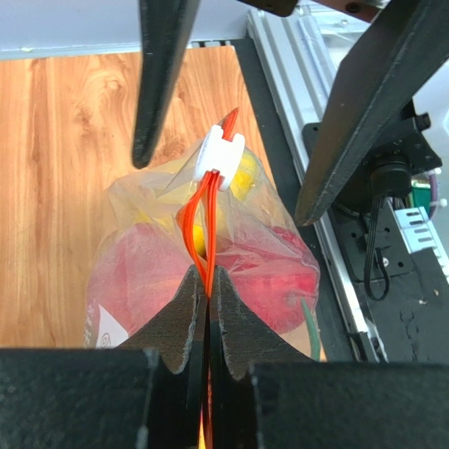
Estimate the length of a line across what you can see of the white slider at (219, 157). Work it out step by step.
Actual size: about 1.1 cm
Opposite edges: (199, 150), (239, 165)
Size in the image = sqrt((239 - 199)^2 + (165 - 150)^2) = 43 px
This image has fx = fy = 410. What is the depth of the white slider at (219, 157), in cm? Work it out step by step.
Distance = focal length * actual size / size in the image = 410 * 1.1 / 43 = 10.5 cm
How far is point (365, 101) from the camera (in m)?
0.120
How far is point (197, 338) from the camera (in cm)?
8.5
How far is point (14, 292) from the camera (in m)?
0.380
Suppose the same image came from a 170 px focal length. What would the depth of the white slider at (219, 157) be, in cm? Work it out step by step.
Distance = focal length * actual size / size in the image = 170 * 1.1 / 43 = 4.3 cm
